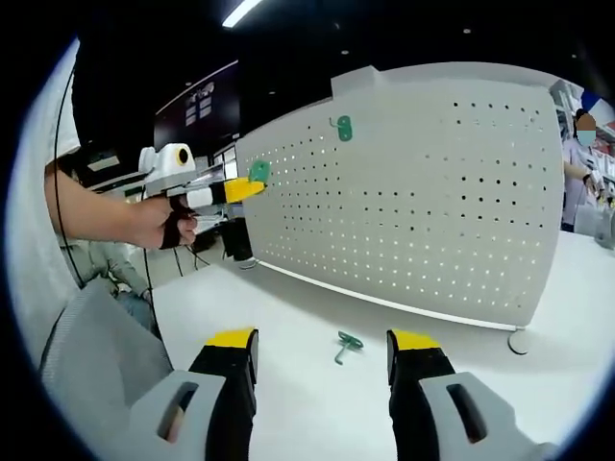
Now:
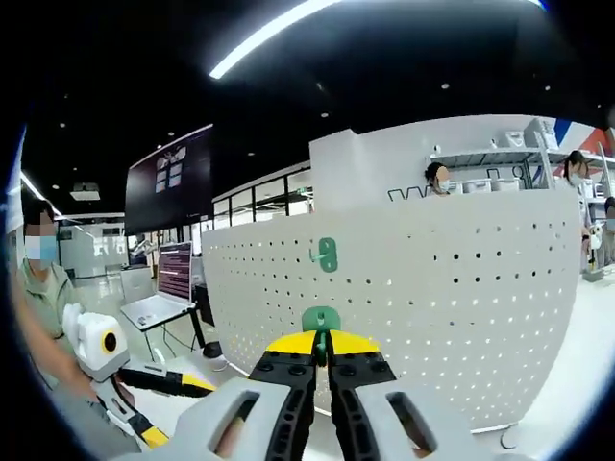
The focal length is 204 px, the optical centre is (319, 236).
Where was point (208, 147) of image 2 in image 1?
[234, 82]
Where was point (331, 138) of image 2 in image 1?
[352, 74]
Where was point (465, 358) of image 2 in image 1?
[463, 216]
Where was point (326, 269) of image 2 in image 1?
[343, 139]
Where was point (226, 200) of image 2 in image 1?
hidden
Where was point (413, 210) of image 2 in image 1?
[403, 91]
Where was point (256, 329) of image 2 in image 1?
[284, 211]
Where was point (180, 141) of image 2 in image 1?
[207, 79]
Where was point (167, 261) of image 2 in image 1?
hidden
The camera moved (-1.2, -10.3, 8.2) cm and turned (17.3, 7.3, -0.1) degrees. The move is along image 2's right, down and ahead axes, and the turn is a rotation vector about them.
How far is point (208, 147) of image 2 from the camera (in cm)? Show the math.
Same point in image 1: (234, 82)
Lens distortion: too large to triangulate
Estimated depth ≈ 57.8 cm
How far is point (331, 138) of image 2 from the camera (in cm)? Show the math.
Same point in image 1: (352, 74)
Lens distortion: too large to triangulate
Estimated depth ≈ 283.2 cm
